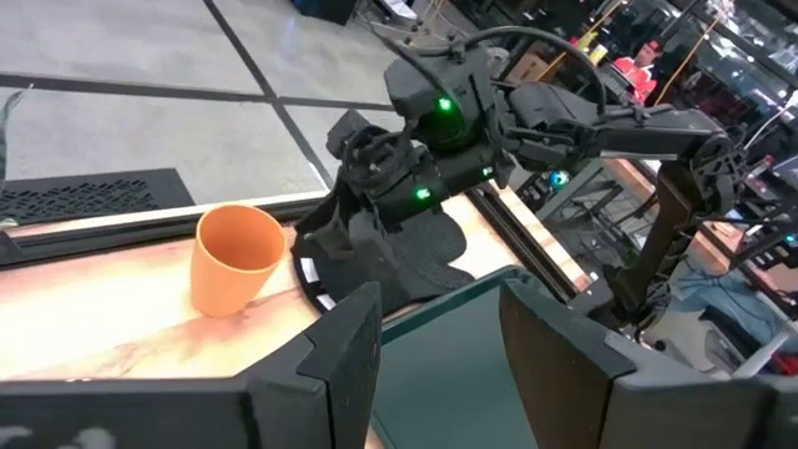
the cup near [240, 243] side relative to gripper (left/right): left
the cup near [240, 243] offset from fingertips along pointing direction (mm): 283
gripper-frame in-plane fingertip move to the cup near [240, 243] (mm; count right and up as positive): [-177, -99]
